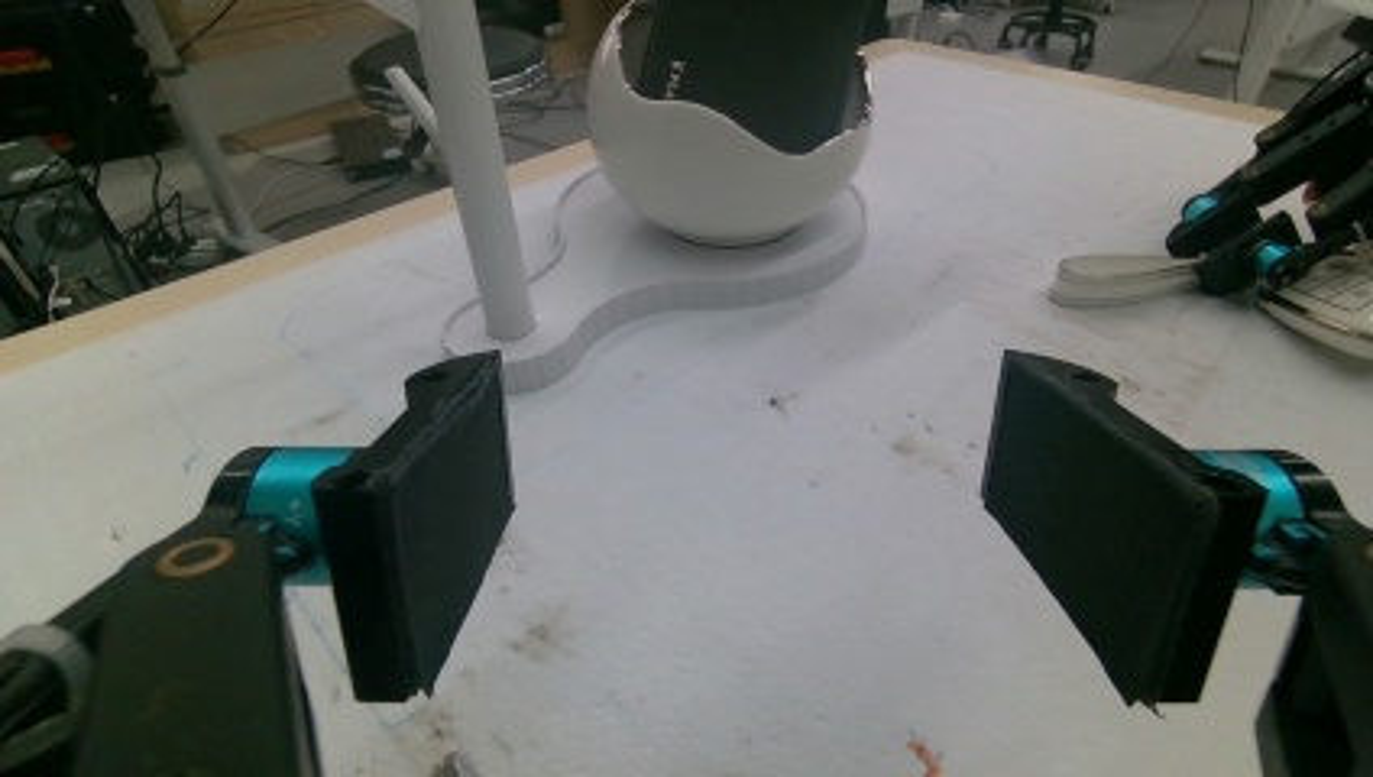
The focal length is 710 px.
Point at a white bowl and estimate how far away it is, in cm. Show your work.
Position in the image: (714, 186)
Endpoints: (587, 102), (855, 168)
Apparent size = sqrt((855 - 587)^2 + (168 - 102)^2) = 276 px
Physical size ≈ 12.5 cm
Depth = focal length * physical size / apparent size = 710 * 12.5 / 276 = 32.2 cm
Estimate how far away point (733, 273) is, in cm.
33.1
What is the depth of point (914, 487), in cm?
24.4
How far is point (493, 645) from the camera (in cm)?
20.0
